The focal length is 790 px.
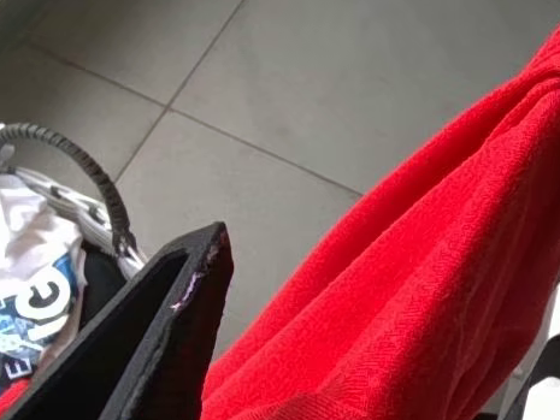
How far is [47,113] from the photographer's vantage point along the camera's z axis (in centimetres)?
117.6

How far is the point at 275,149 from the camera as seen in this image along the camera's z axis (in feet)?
3.948

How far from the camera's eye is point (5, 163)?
722 mm

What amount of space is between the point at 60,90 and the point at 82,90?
0.028m

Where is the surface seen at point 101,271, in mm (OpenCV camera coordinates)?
(-149, 55, 717)

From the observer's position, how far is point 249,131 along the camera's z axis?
1.212 m

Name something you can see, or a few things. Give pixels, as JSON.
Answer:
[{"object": "garment", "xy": [384, 345]}]

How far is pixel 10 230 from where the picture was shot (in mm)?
692

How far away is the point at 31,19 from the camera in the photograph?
125.2 centimetres

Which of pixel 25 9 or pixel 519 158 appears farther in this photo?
pixel 25 9

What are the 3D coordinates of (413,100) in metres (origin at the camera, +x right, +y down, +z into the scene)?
(0.224, -0.181, 1.295)

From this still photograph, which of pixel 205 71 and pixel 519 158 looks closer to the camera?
pixel 519 158

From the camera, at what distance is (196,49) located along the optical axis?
127.8 cm

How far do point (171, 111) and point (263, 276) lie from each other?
292 mm

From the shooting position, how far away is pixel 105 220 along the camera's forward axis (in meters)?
0.723

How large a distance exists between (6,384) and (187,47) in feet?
2.464

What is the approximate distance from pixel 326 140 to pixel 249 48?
0.654 ft
